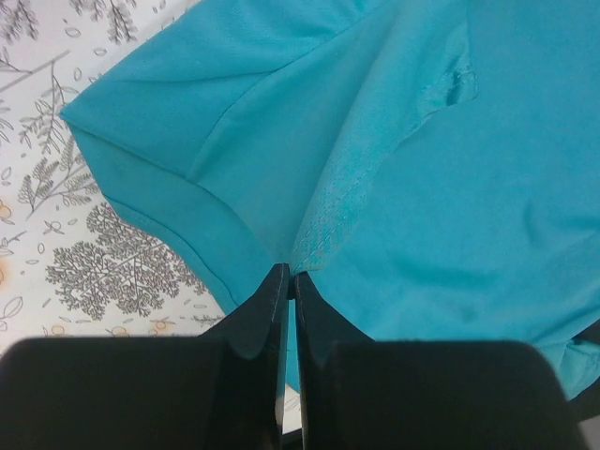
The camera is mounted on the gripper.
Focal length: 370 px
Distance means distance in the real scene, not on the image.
What is the Euclidean distance between the point at column 413, row 156 and the point at column 367, row 317?
Answer: It's about 117 millimeters.
So how far away from us is the point at column 62, row 277 in this picture?
Answer: I'd estimate 246 millimeters.
Which is the more distant of the point at column 174, row 264 and the point at column 65, row 109?
Answer: The point at column 174, row 264 is the more distant one.
What's the camera depth reading for the point at column 413, row 156?
Answer: Roughly 234 millimeters.
Depth-wise, the point at column 74, row 170 or the point at column 367, row 317: which comes first?
Answer: The point at column 74, row 170 is closest.
Find the real distance, not the image one, between the point at column 292, row 120 and the point at column 174, row 264.
Answer: Best guess: 124 millimeters.
